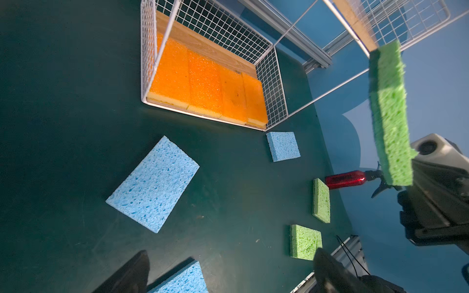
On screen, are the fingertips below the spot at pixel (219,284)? No
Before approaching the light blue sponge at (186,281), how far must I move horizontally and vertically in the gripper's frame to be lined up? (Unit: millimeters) 62 millimeters left; 157 millimeters down
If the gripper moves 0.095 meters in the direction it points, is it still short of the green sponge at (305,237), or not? Yes
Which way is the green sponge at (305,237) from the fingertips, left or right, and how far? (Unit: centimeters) 19.2 centimeters right
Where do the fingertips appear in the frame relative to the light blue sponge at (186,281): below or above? Above
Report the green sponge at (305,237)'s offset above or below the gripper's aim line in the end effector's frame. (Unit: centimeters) 25.4 centimeters down
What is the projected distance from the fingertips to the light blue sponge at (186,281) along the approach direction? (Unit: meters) 0.079 meters
